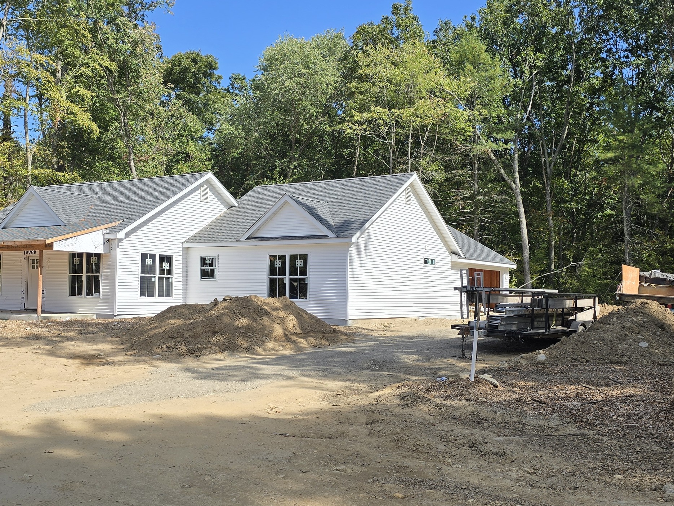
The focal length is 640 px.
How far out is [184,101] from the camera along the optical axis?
4852cm

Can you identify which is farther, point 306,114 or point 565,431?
point 306,114

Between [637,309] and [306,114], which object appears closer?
[637,309]

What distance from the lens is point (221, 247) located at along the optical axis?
2342cm

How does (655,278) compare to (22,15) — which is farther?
(22,15)

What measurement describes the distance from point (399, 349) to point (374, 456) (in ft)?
29.2

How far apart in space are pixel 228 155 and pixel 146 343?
3109 cm

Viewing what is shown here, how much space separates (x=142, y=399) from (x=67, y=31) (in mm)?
29066

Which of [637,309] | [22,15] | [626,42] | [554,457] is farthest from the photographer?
[626,42]

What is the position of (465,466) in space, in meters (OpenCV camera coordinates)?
(1.15, 1.93, 6.01)

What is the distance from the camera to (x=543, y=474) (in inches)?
228

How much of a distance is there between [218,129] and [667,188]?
94.1 ft

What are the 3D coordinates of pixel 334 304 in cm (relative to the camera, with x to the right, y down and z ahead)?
(-13, 171, 2131)

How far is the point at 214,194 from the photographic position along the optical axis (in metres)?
26.9

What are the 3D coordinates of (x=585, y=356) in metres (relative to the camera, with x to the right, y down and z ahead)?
(4.34, 1.83, 12.01)

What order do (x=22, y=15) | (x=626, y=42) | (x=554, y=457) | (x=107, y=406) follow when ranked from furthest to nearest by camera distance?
(x=626, y=42), (x=22, y=15), (x=107, y=406), (x=554, y=457)

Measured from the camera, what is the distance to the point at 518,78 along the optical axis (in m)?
40.2

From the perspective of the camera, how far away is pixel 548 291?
1407 centimetres

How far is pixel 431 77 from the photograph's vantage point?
3585 centimetres

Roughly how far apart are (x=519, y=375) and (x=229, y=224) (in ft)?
53.8

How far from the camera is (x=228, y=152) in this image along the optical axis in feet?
145

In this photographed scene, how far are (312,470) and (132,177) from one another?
3583cm

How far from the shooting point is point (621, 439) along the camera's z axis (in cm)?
685
